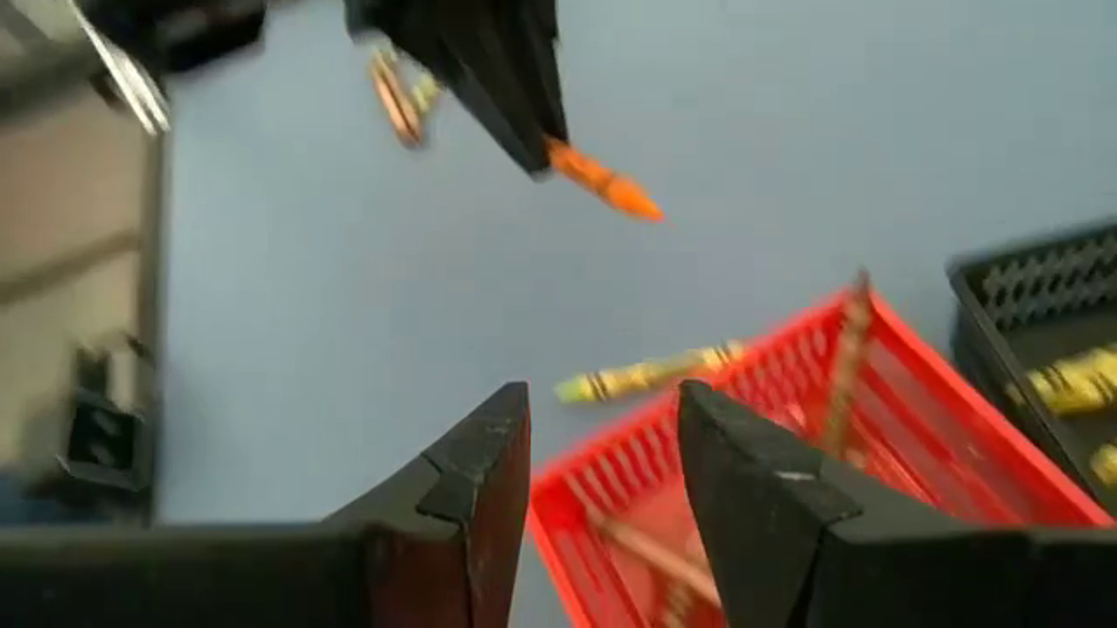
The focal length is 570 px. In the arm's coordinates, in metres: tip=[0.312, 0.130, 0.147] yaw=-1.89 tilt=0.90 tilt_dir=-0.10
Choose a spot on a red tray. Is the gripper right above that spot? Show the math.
Red tray: at (936, 443)
Going straight down, the gripper lands at: (678, 530)
Error right in the image ≈ 0.098 m
Error up in the image ≈ 0.023 m
Image right, in the arm's axes = (cos(yaw), sin(yaw)) = (cos(-1.89), sin(-1.89)) = (-0.314, -0.949)
Image up, in the arm's axes = (-sin(yaw), cos(yaw)) = (0.949, -0.314)
Move = error right * image right + error up * image up = 0.098 * (-0.314, -0.949) + 0.023 * (0.949, -0.314) = (-0.009, -0.100) m
New position = tip + move = (0.312, 0.130) + (-0.009, -0.100) = (0.303, 0.030) m
Distance to move = sqrt((-0.009)^2 + (-0.100)^2) = 0.100 m
Lined up (within 0.02 m)? 0.100 >= 0.02, so no
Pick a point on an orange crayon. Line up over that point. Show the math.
Orange crayon: at (618, 191)
Going straight down, the gripper lands at: (678, 530)
Error right in the image ≈ 0.001 m
Error up in the image ≈ 0.074 m
Image right, in the arm's axes = (cos(yaw), sin(yaw)) = (cos(-1.89), sin(-1.89)) = (-0.314, -0.949)
Image up, in the arm's axes = (-sin(yaw), cos(yaw)) = (0.949, -0.314)
Move = error right * image right + error up * image up = 0.001 * (-0.314, -0.949) + 0.074 * (0.949, -0.314) = (0.070, -0.024) m
New position = tip + move = (0.312, 0.130) + (0.070, -0.024) = (0.382, 0.106) m
Distance to move = sqrt(0.070^2 + (-0.024)^2) = 0.074 m
Lined up before moving (within 0.02 m)? 0.074 >= 0.02, so no
